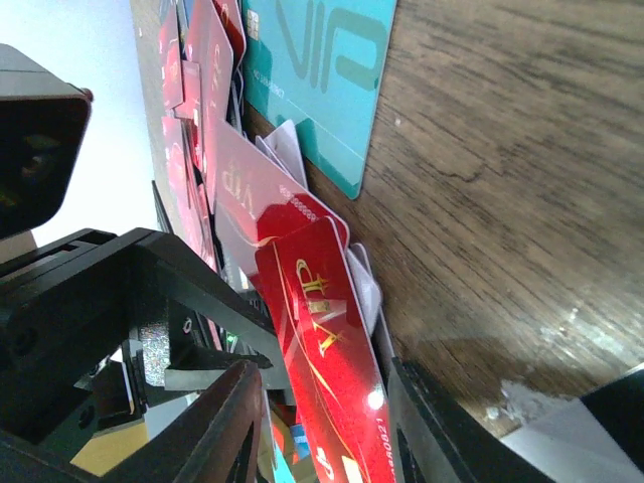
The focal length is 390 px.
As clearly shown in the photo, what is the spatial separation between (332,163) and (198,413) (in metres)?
0.07

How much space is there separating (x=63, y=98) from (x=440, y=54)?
0.09 metres

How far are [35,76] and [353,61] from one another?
7.6 centimetres

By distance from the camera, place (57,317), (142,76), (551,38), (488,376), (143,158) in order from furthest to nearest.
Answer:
(143,158)
(142,76)
(57,317)
(488,376)
(551,38)

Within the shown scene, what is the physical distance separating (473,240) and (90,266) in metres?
0.12

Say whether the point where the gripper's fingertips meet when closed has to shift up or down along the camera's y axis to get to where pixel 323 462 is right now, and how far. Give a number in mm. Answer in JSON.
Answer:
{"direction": "down", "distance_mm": 38}

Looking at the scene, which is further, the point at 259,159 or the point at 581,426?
the point at 259,159

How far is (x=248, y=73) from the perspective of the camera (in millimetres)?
145

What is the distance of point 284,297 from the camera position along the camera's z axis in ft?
0.41

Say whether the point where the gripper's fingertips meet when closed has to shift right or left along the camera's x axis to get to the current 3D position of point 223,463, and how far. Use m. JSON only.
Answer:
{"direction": "left", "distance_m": 0.019}

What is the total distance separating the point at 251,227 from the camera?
14.3 cm

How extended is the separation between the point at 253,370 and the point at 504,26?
0.268ft

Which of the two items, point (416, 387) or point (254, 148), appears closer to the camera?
point (416, 387)

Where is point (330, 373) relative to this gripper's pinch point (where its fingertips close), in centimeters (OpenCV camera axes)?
(0.1, 0.4, 1.8)

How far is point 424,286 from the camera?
0.08m

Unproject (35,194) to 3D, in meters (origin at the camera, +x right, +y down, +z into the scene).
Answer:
(-0.078, -0.013, 0.106)

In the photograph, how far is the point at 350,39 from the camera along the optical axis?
3.44 inches

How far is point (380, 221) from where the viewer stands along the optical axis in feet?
0.30

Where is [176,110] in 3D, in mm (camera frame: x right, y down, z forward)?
(-95, -87, 259)

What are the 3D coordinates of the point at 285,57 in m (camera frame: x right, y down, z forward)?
(-0.010, -0.055, 0.116)

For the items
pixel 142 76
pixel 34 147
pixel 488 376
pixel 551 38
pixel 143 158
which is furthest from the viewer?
pixel 143 158

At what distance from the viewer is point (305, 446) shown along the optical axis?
165 millimetres

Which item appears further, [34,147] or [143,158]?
[143,158]

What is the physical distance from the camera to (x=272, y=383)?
148mm

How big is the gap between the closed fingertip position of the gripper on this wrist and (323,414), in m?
0.03

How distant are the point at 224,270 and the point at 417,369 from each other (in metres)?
0.15

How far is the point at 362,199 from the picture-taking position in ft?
0.32
